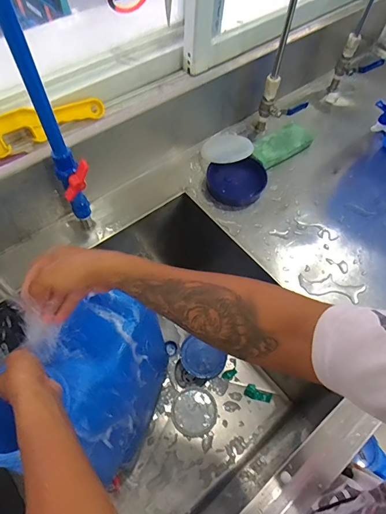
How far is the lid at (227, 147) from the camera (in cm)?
75.5
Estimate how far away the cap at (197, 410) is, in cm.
86.1
